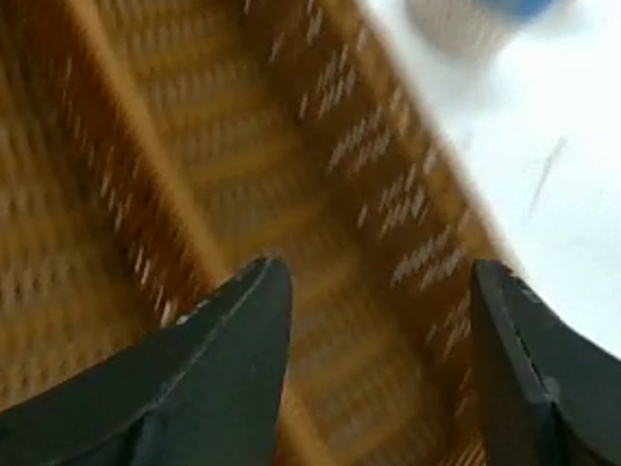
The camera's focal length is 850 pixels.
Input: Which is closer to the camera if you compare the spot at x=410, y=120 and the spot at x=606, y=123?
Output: The spot at x=410, y=120 is closer to the camera.
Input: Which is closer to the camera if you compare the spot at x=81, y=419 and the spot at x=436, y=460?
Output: The spot at x=81, y=419 is closer to the camera.
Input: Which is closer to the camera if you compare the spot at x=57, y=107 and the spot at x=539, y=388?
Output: The spot at x=539, y=388 is closer to the camera.
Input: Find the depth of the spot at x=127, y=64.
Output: Estimated at 0.327 meters.
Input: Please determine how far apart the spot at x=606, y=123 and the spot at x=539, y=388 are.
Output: Roughly 0.411 meters.
